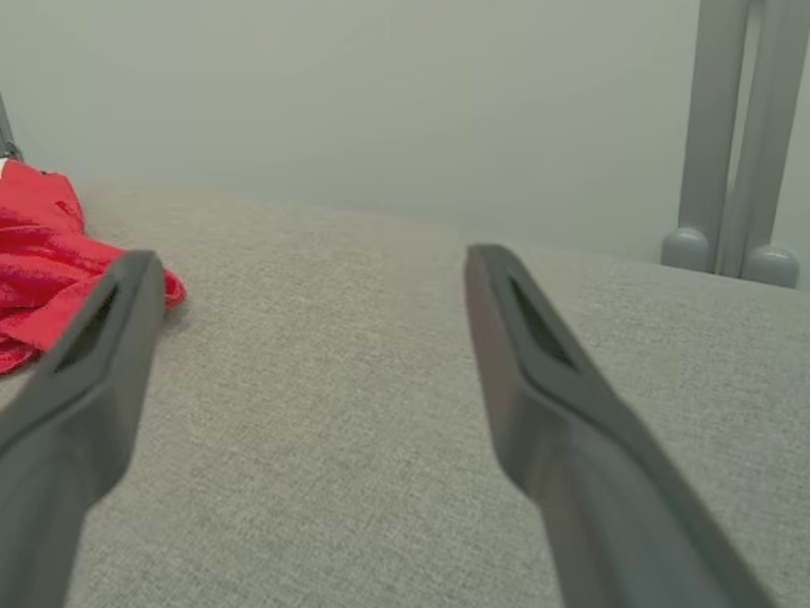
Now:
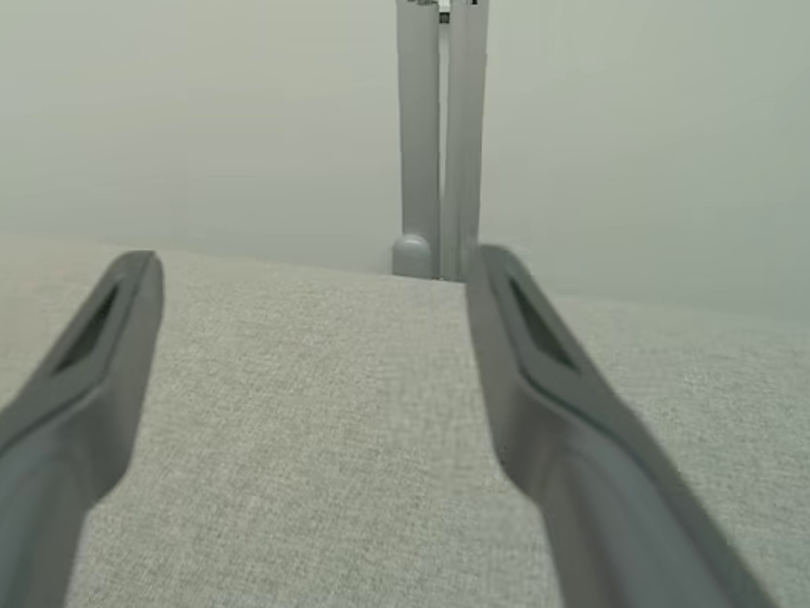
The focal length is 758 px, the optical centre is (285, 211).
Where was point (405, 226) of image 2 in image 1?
[682, 218]
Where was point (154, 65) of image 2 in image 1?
[417, 35]
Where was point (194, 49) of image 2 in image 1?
[461, 20]
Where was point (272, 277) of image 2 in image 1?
[576, 263]
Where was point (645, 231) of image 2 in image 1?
out of view
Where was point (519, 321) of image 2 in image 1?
on the gripper
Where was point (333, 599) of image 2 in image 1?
out of view
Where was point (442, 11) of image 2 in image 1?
out of view
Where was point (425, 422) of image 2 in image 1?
[800, 442]
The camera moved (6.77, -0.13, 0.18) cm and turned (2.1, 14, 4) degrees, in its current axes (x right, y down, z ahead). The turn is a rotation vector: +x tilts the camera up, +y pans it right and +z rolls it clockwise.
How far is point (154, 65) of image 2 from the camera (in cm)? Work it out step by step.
Match in image 1: (417, 35)
Lens distortion: small
With the camera's turn undone = (417, 35) rotated by (-2.1, -14, -4) degrees = (219, 64)
Parallax in x = 219 - 154 = 65 px
Pixels from centre = 219 - 285 = -66 px
Depth = (focal length * move right - pixels from centre * move ahead) / parallax = (758 * 6.77 - (-66) * 0.18) / 65 = (5131.66 - (-11.88)) / 65 = 5143.54 / 65 = 79.1 cm
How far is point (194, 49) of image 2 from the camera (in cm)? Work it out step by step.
Match in image 1: (461, 20)
Lens distortion: small
With the camera's turn undone = (461, 20) rotated by (-2.1, -14, -4) degrees = (260, 48)
Parallax in x = 260 - 194 = 66 px
Pixels from centre = 260 - 285 = -25 px
Depth = (focal length * move right - pixels from centre * move ahead) / parallax = (758 * 6.77 - (-25) * 0.18) / 66 = (5131.66 - (-4.5)) / 66 = 5136.16 / 66 = 77.8 cm
